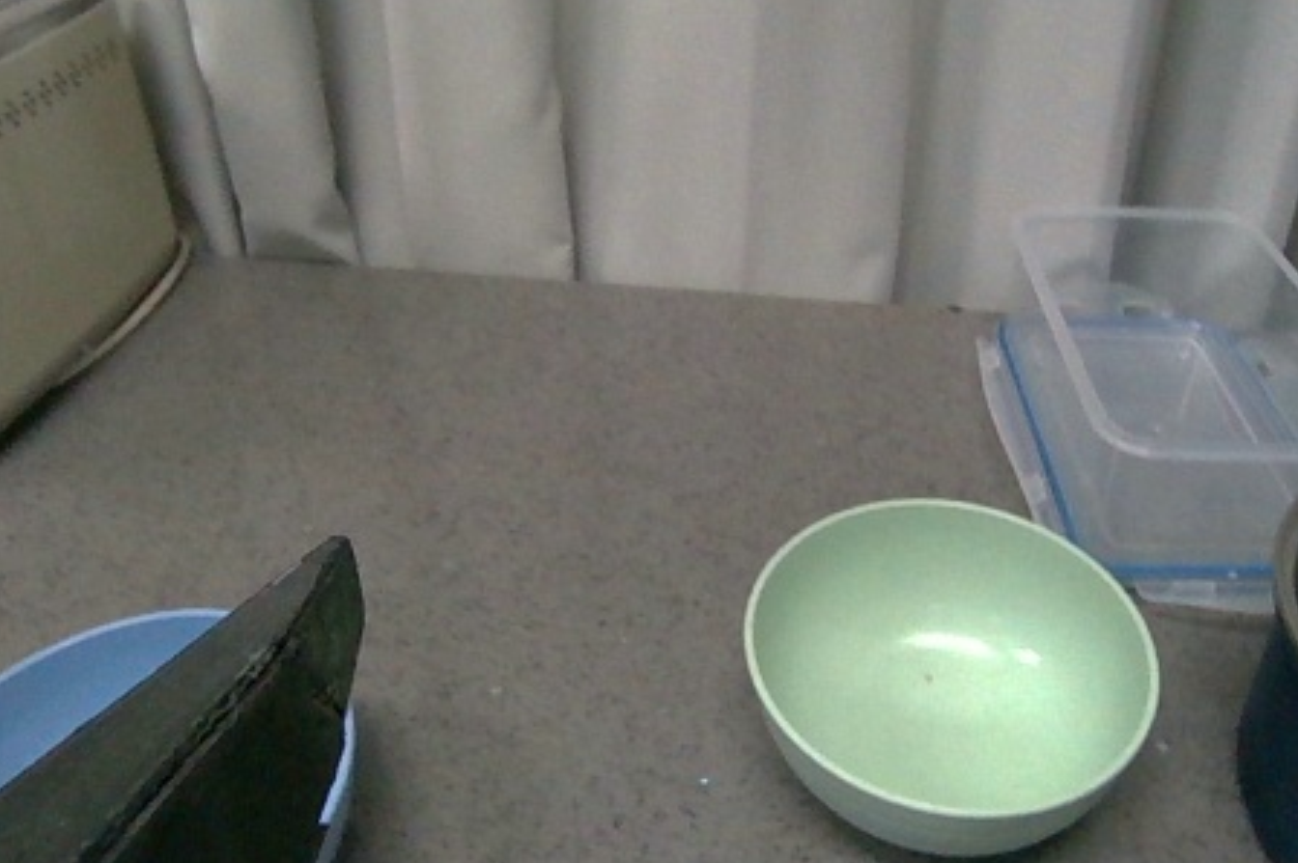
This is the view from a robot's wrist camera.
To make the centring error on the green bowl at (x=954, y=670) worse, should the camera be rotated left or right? left
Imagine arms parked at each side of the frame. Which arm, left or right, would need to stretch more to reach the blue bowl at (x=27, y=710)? right
